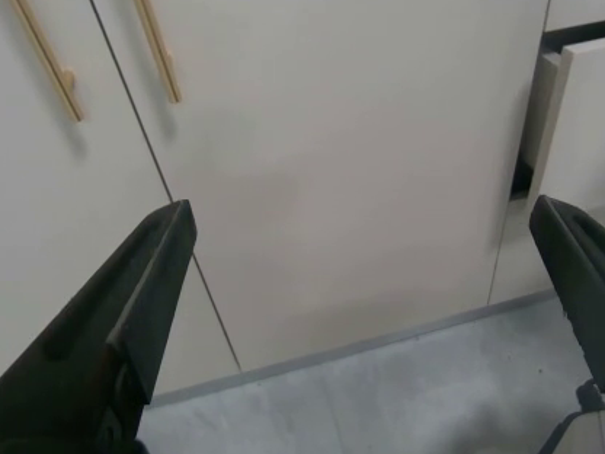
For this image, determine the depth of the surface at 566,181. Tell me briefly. The distance from the camera to the surface at 566,181 is 47 centimetres.
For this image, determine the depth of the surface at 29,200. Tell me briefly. The distance from the camera to the surface at 29,200 is 39 centimetres.
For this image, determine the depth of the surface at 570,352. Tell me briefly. The distance from the camera to the surface at 570,352 is 78 centimetres.
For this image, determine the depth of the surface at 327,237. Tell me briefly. The distance from the camera to the surface at 327,237 is 46 centimetres.
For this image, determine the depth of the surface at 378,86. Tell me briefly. The distance from the camera to the surface at 378,86 is 38 centimetres.
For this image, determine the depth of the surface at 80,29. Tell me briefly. The distance from the camera to the surface at 80,29 is 32 centimetres.
